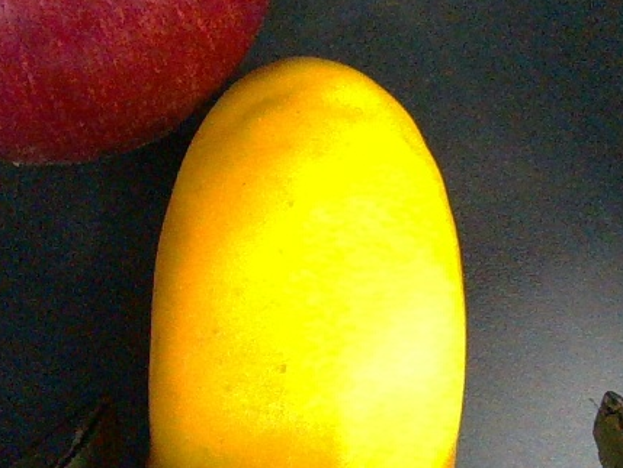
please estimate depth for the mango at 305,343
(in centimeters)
I'd say 7.8 cm.
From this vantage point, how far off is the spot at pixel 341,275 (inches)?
Estimated at 3.2 in.
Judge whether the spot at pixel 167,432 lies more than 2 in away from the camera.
Yep.
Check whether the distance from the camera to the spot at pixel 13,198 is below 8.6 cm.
Nope.
